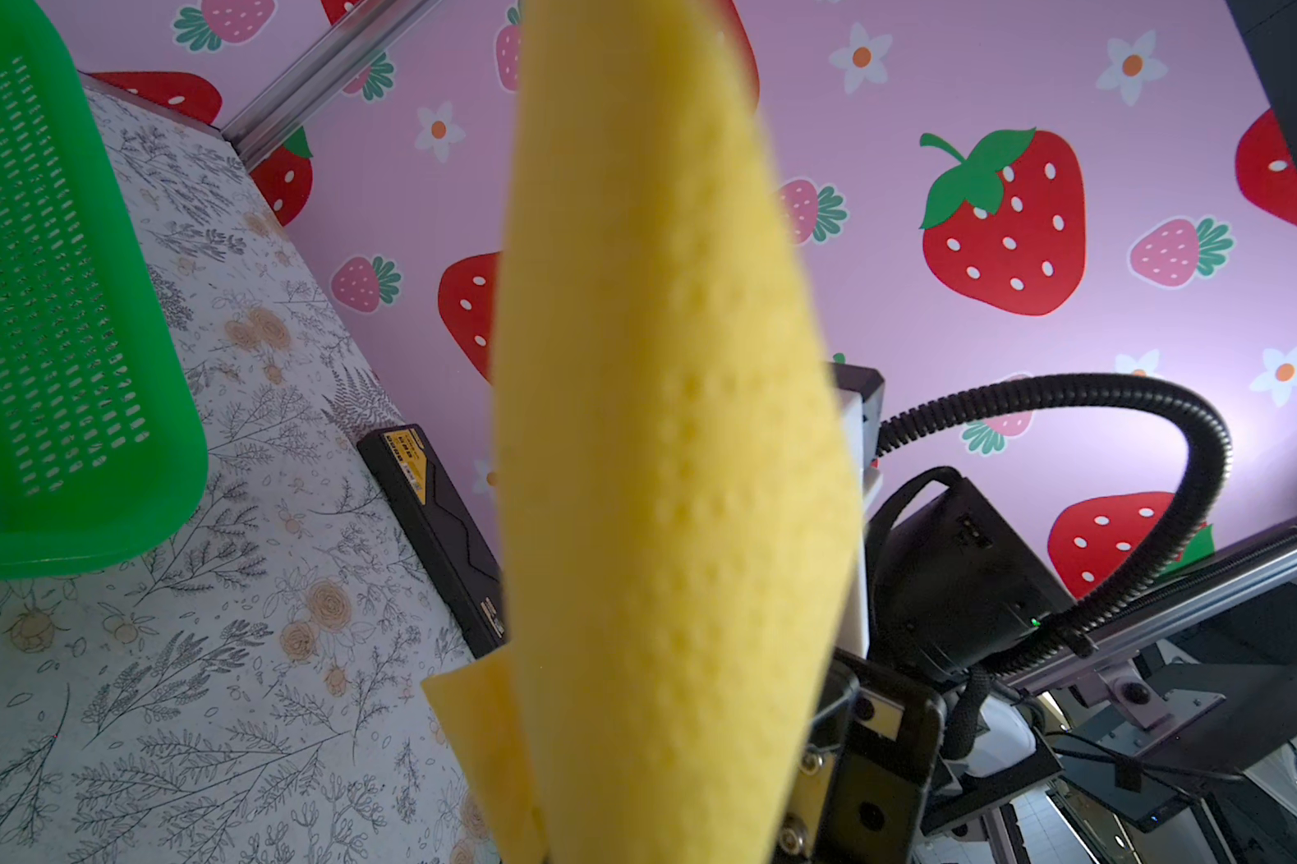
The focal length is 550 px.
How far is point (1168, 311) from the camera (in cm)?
58.5
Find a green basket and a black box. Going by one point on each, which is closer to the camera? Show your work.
Green basket: pixel (34, 425), depth ≈ 28.4 cm
Black box: pixel (395, 449), depth ≈ 56.4 cm
Compare the depths: 28.4 < 56.4
Closer to the camera: green basket
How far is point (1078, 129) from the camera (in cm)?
56.3
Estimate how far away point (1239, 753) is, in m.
0.488
